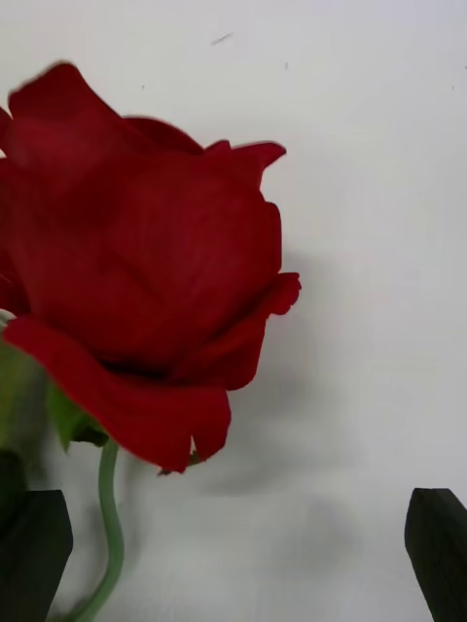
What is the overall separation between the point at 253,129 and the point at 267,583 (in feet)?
0.514

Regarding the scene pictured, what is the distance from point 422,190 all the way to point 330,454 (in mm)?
103

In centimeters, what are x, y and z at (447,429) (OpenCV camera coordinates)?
(7.4, 3.9, 12.8)

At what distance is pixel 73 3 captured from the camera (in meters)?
0.153

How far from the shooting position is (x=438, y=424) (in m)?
0.128

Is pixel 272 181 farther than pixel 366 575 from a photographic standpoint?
Yes

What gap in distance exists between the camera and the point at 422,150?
14.7 centimetres

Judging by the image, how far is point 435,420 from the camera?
12.8 centimetres

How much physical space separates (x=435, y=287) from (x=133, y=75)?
0.140 meters

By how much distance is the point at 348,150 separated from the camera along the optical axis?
0.146 metres

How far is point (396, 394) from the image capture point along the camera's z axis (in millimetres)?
129

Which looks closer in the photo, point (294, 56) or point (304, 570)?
point (304, 570)

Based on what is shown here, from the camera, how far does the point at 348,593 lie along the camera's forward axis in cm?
11.7

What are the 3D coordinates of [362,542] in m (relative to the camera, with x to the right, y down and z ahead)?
(0.042, 0.073, 0.120)

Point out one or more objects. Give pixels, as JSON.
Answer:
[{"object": "red rose", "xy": [135, 273]}]

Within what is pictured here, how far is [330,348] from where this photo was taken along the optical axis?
13.1 cm

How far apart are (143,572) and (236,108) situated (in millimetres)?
165
